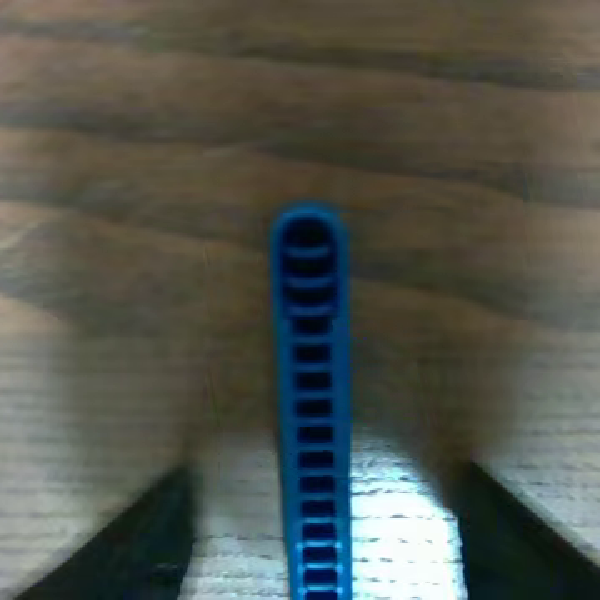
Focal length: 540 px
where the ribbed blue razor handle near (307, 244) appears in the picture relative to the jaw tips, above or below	above
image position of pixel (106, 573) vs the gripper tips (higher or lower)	lower
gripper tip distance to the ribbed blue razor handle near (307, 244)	4.4 centimetres
